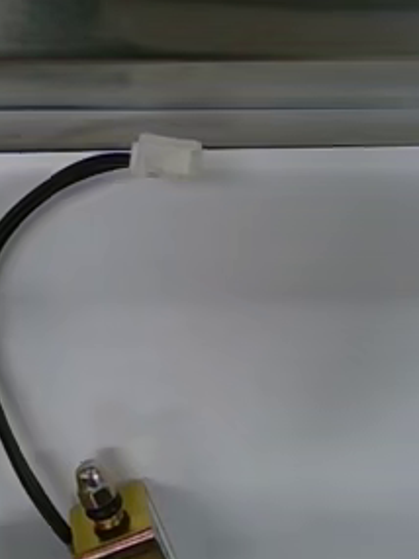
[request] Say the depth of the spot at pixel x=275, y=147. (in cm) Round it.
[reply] It's 12 centimetres away.
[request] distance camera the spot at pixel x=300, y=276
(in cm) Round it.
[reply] About 13 centimetres.
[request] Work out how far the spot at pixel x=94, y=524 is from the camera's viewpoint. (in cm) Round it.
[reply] 12 centimetres.
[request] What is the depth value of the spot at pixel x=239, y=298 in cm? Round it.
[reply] Maybe 12 centimetres.
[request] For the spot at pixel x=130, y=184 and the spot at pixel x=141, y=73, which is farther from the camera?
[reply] The spot at pixel x=130, y=184.
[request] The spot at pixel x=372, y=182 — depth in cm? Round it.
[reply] It's about 13 centimetres away.
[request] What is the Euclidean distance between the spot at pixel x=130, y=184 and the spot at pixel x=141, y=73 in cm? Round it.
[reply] About 3 centimetres.
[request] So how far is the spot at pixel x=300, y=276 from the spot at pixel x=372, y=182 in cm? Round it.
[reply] Straight line: 2 centimetres.
